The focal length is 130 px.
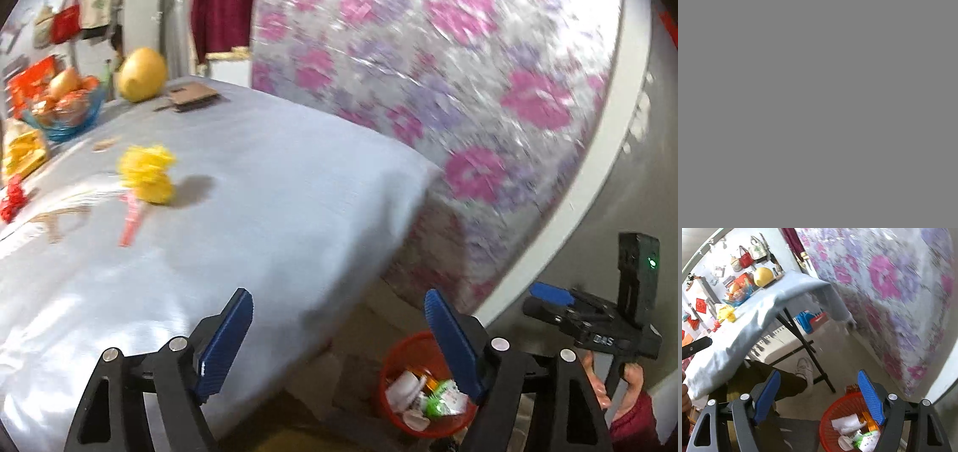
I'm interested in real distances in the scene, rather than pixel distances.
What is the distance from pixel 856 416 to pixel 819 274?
785 millimetres

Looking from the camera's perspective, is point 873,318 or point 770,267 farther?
point 770,267

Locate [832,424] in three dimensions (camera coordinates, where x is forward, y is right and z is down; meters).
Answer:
(0.329, 0.040, 0.262)

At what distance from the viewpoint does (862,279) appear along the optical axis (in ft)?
1.080

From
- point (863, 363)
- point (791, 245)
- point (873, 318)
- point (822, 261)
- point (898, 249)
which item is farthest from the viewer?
point (791, 245)

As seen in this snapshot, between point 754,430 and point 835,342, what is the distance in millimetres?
1082

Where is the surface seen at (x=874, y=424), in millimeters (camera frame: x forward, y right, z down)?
(278, 156, 241)

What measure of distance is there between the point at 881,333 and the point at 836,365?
1.994ft

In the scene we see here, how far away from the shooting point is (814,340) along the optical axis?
4.118 ft

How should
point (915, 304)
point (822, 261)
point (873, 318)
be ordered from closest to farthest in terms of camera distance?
point (915, 304)
point (873, 318)
point (822, 261)

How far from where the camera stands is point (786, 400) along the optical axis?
0.876 m

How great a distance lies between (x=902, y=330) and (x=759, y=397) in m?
0.275

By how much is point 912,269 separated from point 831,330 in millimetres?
1131

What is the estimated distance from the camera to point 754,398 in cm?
7.0

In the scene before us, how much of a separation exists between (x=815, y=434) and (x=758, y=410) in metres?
0.357

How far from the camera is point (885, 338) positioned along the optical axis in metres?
0.349

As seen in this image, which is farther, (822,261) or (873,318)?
(822,261)

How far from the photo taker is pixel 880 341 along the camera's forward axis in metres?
0.416

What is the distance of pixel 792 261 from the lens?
2134mm

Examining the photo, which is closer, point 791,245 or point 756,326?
point 756,326

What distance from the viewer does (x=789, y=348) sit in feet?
4.315

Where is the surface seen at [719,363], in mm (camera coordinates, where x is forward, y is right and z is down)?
(235, -245, 57)

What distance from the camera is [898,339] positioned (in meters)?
0.260
